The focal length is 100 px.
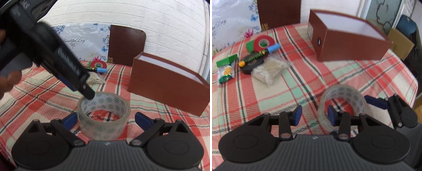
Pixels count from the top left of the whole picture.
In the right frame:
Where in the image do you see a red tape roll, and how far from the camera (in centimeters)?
(264,42), 25.6 centimeters

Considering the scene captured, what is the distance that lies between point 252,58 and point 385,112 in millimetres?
362

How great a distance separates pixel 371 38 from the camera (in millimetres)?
211

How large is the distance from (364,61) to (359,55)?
4.1cm

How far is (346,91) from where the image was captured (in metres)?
0.182

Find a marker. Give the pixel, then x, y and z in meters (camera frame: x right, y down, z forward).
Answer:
(258,55), at (-0.149, -0.076, 0.221)

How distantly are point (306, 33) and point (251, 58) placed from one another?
22.9 cm

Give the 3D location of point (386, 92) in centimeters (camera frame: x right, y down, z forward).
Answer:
(20.1, 2.1, 21.7)

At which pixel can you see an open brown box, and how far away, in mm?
(350, 48), 237 mm

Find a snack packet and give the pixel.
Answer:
[225, 73]

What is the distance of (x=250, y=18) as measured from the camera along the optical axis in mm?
273

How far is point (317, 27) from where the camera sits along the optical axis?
0.761 feet

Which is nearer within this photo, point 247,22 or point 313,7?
point 247,22

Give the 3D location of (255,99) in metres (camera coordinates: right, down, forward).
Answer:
(-0.123, 0.030, 0.176)

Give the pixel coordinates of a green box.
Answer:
(226, 61)

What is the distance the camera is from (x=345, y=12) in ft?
1.672

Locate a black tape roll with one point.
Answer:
(251, 65)

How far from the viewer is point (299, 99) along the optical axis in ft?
0.625

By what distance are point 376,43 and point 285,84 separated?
28.2 cm

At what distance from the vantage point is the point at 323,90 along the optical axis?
0.681ft

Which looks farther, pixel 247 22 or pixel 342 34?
pixel 247 22

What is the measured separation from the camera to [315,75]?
0.753 feet

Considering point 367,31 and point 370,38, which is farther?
point 367,31
